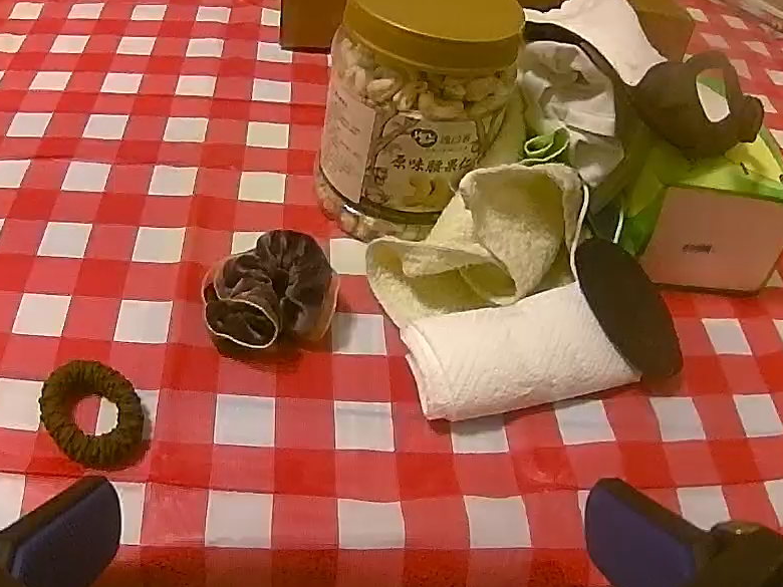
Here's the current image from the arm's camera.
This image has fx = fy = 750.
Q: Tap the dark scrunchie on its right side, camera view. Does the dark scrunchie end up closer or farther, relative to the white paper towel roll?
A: farther
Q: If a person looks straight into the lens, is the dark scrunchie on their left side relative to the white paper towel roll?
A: no
